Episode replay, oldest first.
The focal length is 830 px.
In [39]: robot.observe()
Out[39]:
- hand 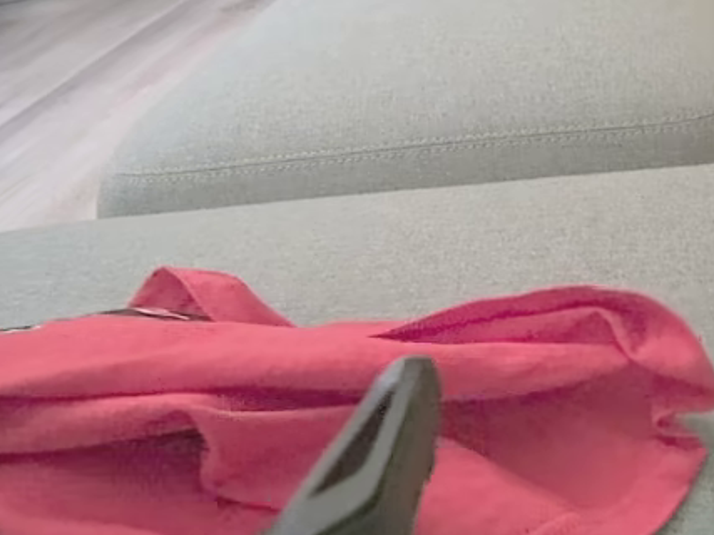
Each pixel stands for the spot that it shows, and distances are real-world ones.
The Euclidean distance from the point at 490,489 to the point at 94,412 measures 3.9 inches.
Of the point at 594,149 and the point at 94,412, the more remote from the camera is the point at 594,149.
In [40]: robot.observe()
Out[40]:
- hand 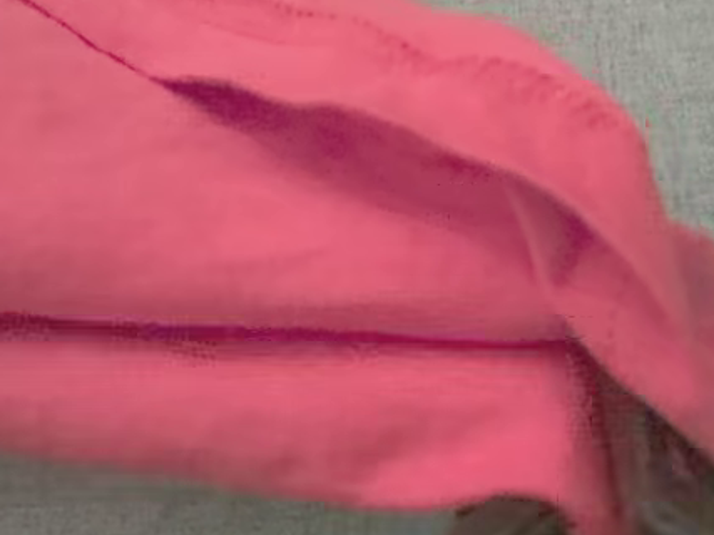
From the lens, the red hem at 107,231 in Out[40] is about 4.6 inches away.
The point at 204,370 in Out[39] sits 9.0 inches from the camera.
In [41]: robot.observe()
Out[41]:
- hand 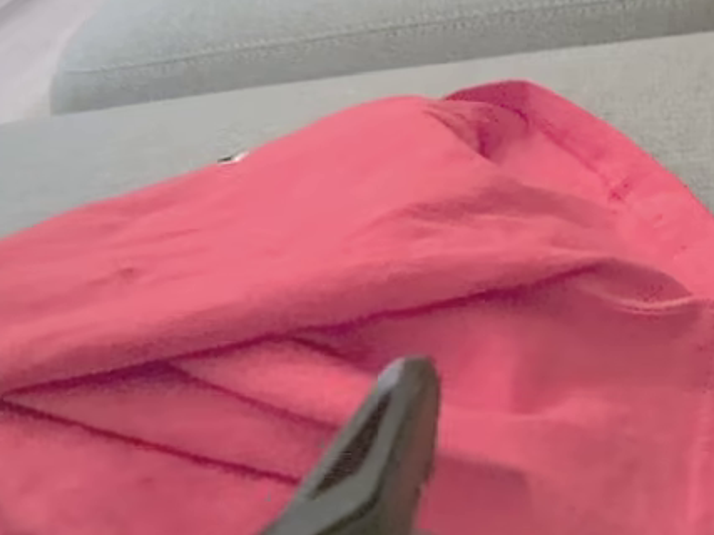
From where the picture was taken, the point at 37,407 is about 8.2 inches away.
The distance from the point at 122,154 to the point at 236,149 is 2.3 inches.
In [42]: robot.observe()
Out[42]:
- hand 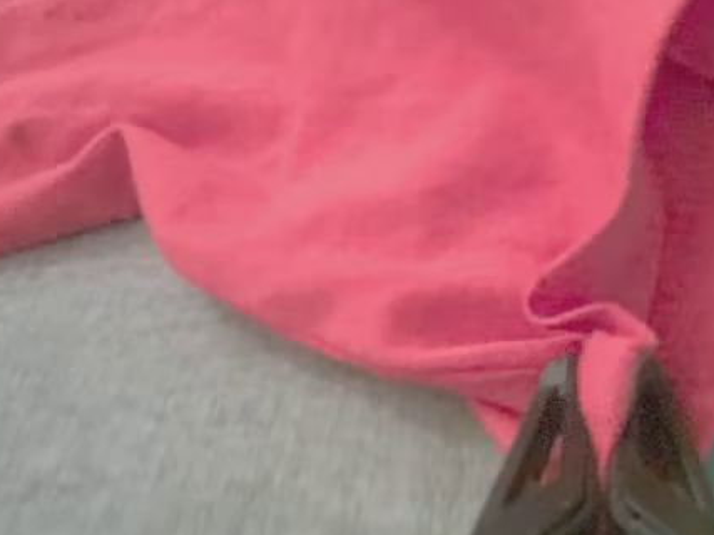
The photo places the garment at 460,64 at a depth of 5.9 inches.
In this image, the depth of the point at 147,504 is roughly 4.9 inches.
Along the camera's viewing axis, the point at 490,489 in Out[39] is 8.3 inches out.
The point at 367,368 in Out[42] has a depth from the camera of 4.7 inches.
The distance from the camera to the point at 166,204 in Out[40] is 4.7 inches.
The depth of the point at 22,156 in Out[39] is 75.6 inches.
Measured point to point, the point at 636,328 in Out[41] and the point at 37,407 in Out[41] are 5.4 inches apart.
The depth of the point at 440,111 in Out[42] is 5.7 inches.
